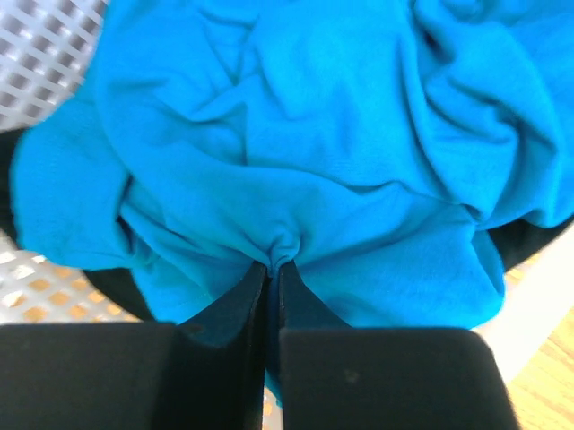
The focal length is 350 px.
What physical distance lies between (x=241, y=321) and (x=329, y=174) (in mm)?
75

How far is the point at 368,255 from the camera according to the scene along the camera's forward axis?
13.7 centimetres

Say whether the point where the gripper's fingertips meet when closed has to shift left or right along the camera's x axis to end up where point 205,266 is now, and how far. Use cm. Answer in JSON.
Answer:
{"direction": "left", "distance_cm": 2.7}

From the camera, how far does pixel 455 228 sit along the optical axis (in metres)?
0.136

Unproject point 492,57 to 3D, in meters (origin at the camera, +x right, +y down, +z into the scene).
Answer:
(0.075, -0.060, 0.128)

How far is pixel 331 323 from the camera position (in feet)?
0.256

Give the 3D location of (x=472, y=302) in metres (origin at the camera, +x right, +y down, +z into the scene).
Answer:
(0.069, 0.031, 0.132)

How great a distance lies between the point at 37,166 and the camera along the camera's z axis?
144 mm

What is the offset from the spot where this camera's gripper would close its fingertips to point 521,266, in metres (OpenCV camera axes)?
(0.106, 0.004, 0.001)

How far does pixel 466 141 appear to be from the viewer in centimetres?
13.5

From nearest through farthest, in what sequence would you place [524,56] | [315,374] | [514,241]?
1. [315,374]
2. [524,56]
3. [514,241]

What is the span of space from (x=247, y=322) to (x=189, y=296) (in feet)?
0.236

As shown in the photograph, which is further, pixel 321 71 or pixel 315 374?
pixel 321 71

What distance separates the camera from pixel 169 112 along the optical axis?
0.465 ft

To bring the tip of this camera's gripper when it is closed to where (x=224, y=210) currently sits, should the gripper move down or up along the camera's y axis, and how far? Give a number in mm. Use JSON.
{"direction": "up", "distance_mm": 20}

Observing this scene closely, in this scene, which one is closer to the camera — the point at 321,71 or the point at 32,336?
the point at 32,336

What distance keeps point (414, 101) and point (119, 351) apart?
134mm

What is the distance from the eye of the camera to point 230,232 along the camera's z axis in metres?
0.133

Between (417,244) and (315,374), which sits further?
(417,244)

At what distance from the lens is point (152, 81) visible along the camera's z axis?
0.141 metres

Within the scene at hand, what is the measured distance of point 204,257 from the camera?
13.9 cm

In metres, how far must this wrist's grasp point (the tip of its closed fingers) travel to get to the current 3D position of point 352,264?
0.033

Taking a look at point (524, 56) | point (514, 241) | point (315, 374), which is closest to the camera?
point (315, 374)

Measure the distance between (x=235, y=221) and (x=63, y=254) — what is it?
0.251 feet

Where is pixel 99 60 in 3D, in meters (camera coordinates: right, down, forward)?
(-0.078, -0.065, 0.141)

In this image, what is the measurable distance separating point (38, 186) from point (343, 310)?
13.4 centimetres

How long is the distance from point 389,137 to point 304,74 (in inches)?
1.62
